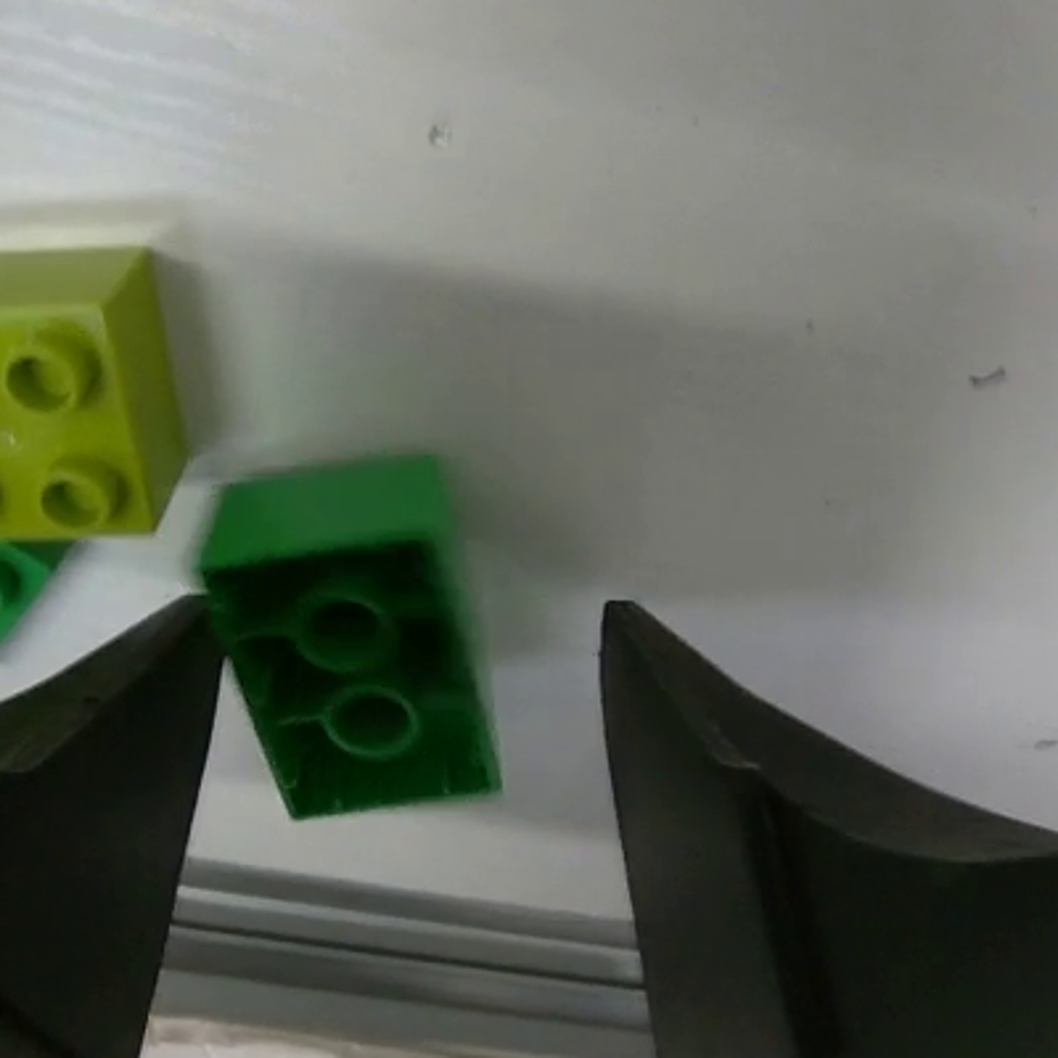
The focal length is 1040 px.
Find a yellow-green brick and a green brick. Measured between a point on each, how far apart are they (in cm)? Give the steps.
Yellow-green brick: at (14, 366), depth ≈ 11.7 cm
Green brick: at (326, 562), depth ≈ 13.2 cm
Difference in the image plane ≈ 4.1 cm
Depth difference = 13.2 − 11.7 = 1.5 cm
Straight-line distance = √(difference in the image plane² + depth difference²) = √(4.1² + 1.5²) = 4.4 cm
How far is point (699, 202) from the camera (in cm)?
12.6
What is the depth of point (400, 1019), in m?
0.21
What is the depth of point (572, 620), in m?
0.16
